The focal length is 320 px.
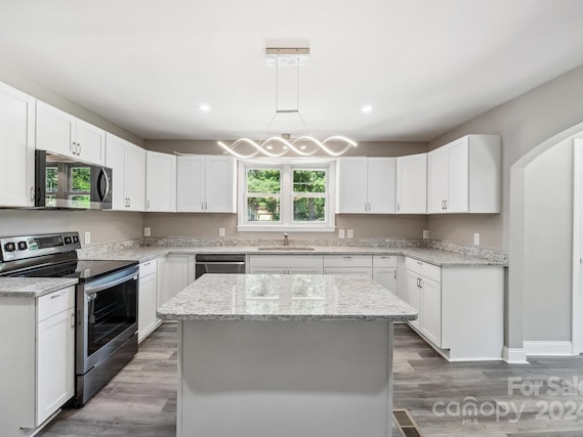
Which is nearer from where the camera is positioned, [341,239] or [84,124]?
[84,124]

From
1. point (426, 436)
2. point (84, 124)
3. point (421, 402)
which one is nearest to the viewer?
point (426, 436)

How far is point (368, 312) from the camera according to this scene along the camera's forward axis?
154 cm

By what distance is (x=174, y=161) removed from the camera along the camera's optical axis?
4366mm

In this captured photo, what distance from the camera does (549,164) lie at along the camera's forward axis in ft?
10.6

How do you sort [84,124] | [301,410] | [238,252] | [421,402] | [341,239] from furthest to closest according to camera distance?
[341,239] > [238,252] > [84,124] > [421,402] > [301,410]

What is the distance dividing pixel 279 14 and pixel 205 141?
3.09 m

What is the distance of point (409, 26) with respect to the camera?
6.34 ft

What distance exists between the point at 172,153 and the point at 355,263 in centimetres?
298

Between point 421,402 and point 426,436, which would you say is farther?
point 421,402

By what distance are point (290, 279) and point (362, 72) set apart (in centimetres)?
170

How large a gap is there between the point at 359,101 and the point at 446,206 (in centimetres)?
155

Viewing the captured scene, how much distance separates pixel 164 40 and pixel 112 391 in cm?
261

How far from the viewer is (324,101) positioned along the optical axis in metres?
3.18

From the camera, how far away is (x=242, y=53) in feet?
7.35

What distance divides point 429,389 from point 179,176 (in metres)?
3.74

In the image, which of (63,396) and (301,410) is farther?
(63,396)

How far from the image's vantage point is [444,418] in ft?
7.30

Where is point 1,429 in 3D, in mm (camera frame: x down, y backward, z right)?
(1263, -1895, -1737)

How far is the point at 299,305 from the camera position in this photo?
1.64 metres

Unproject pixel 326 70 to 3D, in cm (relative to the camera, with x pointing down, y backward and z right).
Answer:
(-115, -250, 27)

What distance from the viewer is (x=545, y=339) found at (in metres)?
3.22

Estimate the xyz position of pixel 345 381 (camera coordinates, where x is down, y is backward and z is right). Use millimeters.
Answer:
(859, -1702, 285)
